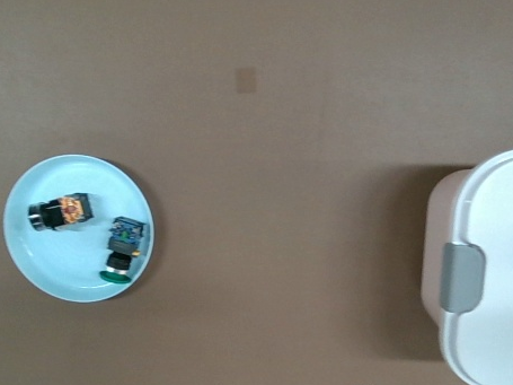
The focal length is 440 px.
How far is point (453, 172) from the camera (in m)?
0.54
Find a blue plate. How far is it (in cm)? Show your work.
Location: (63, 261)
Edges: (28, 279), (128, 178)
Span in the image = √((128 - 28)² + (279 - 178)²) = 142 px
Real span ≈ 18.4 cm
Depth = focal length · real span / span in the image = 440 · 18.4 / 142 = 57.0 cm
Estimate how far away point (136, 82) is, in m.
0.53
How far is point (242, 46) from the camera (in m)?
0.52
